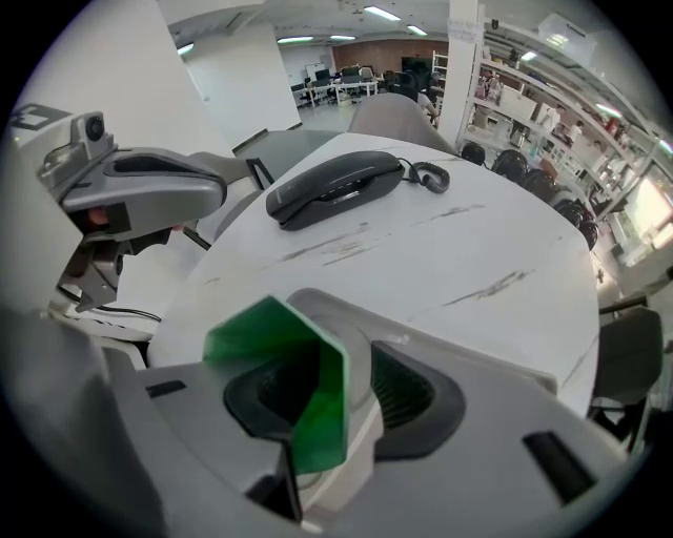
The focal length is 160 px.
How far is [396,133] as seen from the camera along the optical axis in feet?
1.809

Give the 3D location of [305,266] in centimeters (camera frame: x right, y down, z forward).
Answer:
(-4.3, 0.3, 19.2)

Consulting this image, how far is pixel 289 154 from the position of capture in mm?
2131

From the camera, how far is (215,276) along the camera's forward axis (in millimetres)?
206

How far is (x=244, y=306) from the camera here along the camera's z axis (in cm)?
17.8

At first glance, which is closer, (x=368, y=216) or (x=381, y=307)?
(x=381, y=307)

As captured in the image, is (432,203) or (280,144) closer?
(432,203)

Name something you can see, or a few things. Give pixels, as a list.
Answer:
- green cup (276,329)

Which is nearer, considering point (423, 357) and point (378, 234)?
point (423, 357)

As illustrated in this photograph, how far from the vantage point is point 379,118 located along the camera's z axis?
50.3 cm

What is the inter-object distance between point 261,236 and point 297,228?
63 mm

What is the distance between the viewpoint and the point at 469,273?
156 millimetres

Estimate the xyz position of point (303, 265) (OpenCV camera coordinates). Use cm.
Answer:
(-4.5, 0.2, 19.3)

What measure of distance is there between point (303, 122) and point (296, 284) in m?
4.948

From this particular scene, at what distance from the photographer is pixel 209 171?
84 mm

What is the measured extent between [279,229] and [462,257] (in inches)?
9.88

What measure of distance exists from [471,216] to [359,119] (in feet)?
1.972

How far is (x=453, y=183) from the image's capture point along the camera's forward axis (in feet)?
0.732
